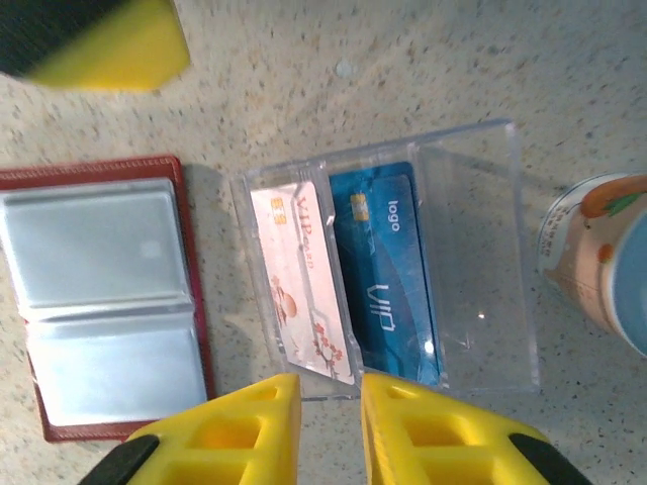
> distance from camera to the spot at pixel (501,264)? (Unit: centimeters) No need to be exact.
roughly 20 centimeters
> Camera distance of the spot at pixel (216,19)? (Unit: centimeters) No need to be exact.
roughly 19 centimeters
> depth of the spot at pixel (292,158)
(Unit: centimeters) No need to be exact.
roughly 20 centimeters
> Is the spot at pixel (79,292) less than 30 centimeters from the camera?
yes
